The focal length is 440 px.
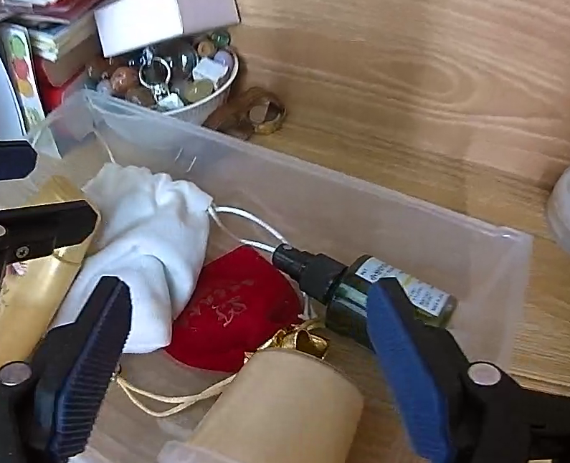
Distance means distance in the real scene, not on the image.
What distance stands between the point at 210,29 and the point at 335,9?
8.5 cm

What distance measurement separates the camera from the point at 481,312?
7.95 inches

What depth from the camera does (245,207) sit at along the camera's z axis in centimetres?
24.1

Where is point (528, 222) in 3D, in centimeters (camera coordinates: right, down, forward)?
(17.0, -0.2, 27.7)

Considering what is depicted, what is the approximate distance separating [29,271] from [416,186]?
0.800ft

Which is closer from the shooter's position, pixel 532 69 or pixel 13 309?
pixel 13 309

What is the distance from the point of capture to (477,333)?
0.630ft

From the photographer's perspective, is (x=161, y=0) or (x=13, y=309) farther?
(x=161, y=0)

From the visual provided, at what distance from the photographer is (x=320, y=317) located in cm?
22.1

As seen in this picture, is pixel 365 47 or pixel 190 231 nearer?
pixel 190 231

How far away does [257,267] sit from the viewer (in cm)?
23.9

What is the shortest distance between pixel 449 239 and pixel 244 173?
10.4 centimetres

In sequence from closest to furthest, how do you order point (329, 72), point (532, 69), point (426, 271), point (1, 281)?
point (1, 281)
point (426, 271)
point (532, 69)
point (329, 72)

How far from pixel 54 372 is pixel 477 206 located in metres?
0.279

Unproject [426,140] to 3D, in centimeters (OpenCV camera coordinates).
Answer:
(10.6, -6.5, 31.3)

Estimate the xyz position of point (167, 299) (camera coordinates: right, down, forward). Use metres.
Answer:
(-0.052, 0.032, 0.194)

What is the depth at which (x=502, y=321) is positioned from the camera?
156 millimetres

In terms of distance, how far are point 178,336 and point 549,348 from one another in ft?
0.678

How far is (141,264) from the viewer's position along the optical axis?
0.644 ft

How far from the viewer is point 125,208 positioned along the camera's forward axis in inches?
8.19

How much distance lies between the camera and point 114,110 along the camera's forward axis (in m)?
0.241

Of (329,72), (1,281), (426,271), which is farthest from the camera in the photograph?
(329,72)

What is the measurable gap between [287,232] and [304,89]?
0.444 ft
